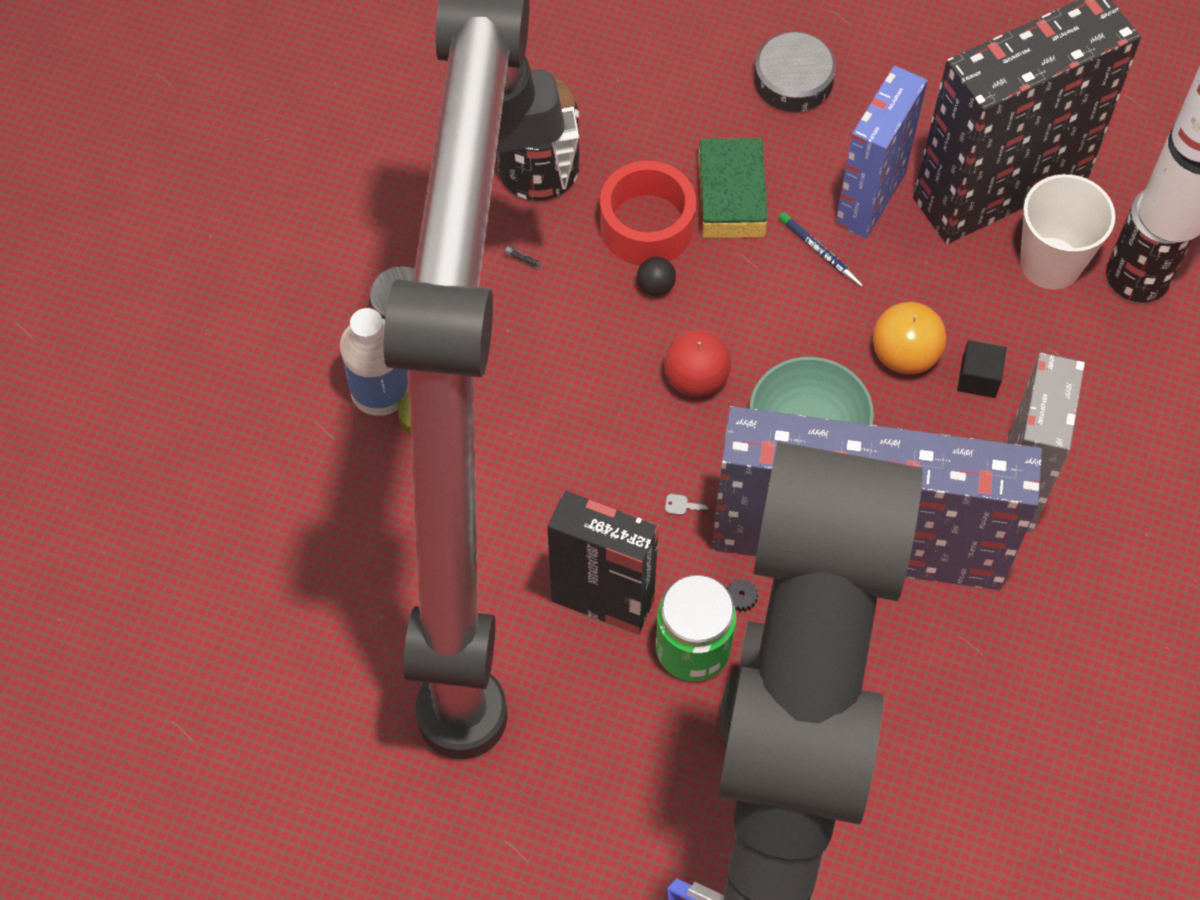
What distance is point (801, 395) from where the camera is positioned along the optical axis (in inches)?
80.63

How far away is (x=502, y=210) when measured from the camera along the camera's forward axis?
7.056 feet

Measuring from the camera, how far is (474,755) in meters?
1.881

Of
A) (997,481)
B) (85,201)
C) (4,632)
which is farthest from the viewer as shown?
(85,201)

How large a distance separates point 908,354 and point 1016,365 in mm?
128

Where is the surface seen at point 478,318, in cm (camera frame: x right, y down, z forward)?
(-8.4, -9.1, 143.7)

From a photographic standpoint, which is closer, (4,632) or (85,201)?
(4,632)

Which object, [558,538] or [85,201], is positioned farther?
[85,201]

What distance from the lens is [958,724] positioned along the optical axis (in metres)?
1.903

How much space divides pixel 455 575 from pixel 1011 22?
3.306ft

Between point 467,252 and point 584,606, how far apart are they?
1.744ft

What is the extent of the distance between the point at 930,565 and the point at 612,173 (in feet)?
1.797

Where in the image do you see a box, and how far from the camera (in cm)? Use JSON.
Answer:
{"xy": [1022, 114], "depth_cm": 196.8}

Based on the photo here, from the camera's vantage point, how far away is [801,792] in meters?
1.377

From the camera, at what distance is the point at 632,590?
72.88 inches

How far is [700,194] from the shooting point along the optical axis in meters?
2.147

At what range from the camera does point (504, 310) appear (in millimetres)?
2098

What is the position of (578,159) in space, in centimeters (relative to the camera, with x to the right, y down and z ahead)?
(-2.2, -30.0, 214.3)

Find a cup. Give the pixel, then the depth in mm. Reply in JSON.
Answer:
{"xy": [1063, 224], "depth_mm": 2111}
